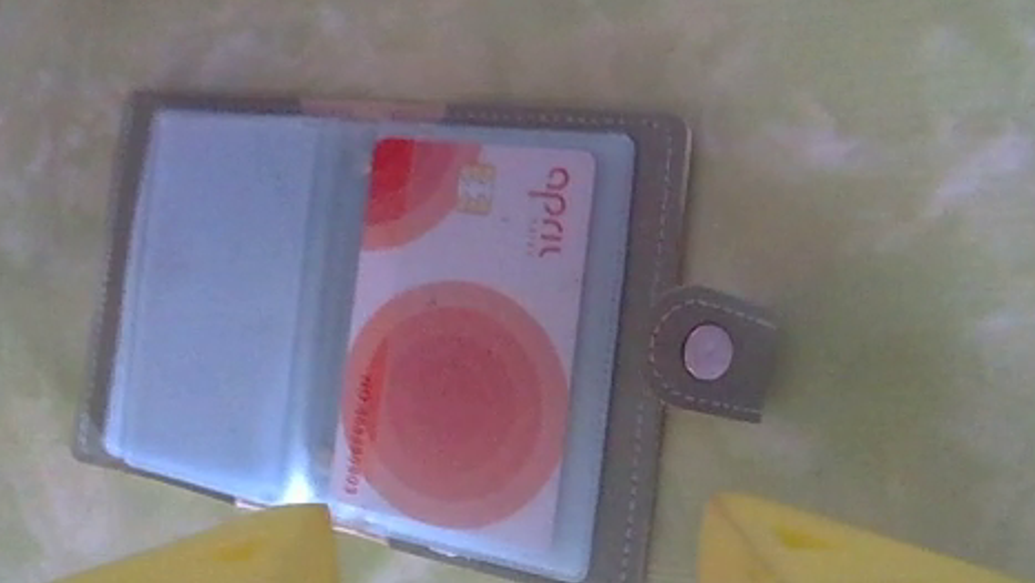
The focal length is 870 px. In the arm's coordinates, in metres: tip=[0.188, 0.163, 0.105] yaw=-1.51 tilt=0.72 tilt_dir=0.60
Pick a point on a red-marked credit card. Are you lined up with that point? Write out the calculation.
Red-marked credit card: pixel (464, 380)
Where the gripper would land if lowered vertically: (703, 446)
Error right in the picture ~ -0.049 m
Error up in the picture ~ 0.014 m
Picture right, in the arm's axes = (cos(yaw), sin(yaw)) = (cos(-1.51), sin(-1.51)) = (0.061, -0.998)
Picture up, in the arm's axes = (-sin(yaw), cos(yaw)) = (0.998, 0.061)
Move = error right * picture right + error up * picture up = -0.049 * (0.061, -0.998) + 0.014 * (0.998, 0.061) = (0.011, 0.050) m
Target = tip + move = (0.188, 0.163) + (0.011, 0.050) = (0.199, 0.213) m
Length of the move = sqrt(0.011**2 + 0.050**2) = 0.051 m
Lined up (within 0.02 m)? 0.051 >= 0.02, so no
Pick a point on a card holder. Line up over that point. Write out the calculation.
Card holder: pixel (220, 313)
Where the gripper would land if lowered vertically: (703, 446)
Error right in the picture ~ -0.117 m
Error up in the picture ~ 0.031 m
Picture right, in the arm's axes = (cos(yaw), sin(yaw)) = (cos(-1.51), sin(-1.51)) = (0.061, -0.998)
Picture up, in the arm's axes = (-sin(yaw), cos(yaw)) = (0.998, 0.061)
Move = error right * picture right + error up * picture up = -0.117 * (0.061, -0.998) + 0.031 * (0.998, 0.061) = (0.024, 0.119) m
Target = tip + move = (0.188, 0.163) + (0.024, 0.119) = (0.212, 0.282) m
Length of the move = sqrt(0.024**2 + 0.119**2) = 0.121 m
Lined up before moving (within 0.02 m)? 0.121 >= 0.02, so no
